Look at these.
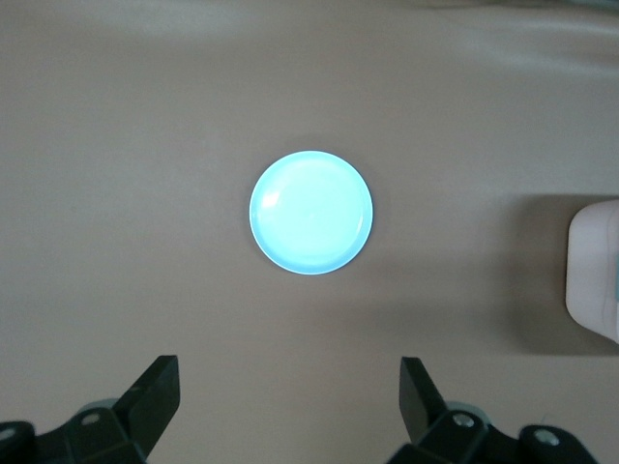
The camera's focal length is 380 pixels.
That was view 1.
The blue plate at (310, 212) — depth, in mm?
576
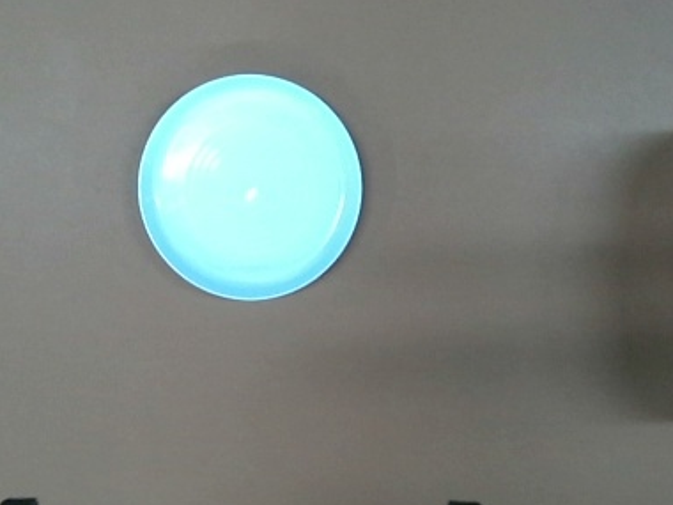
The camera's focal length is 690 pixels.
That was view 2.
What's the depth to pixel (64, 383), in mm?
586
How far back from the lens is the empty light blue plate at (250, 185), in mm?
579
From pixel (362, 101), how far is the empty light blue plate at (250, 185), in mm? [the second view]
117
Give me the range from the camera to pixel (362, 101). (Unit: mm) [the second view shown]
588
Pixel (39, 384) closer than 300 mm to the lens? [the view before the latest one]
No.
